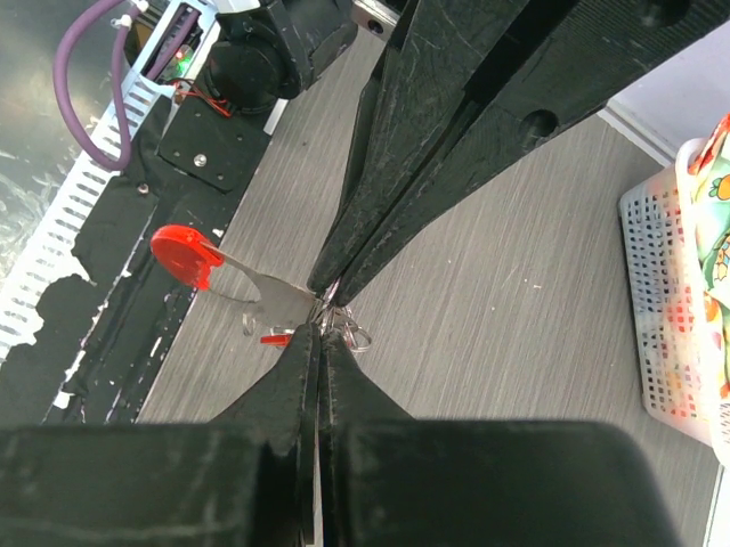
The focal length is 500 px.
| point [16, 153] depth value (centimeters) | 35 |
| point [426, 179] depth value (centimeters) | 13 |
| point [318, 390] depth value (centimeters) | 10 |
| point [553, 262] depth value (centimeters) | 58 |
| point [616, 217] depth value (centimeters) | 63 |
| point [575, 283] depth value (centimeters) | 59 |
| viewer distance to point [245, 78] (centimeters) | 35 |
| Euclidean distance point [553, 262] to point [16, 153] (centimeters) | 54 |
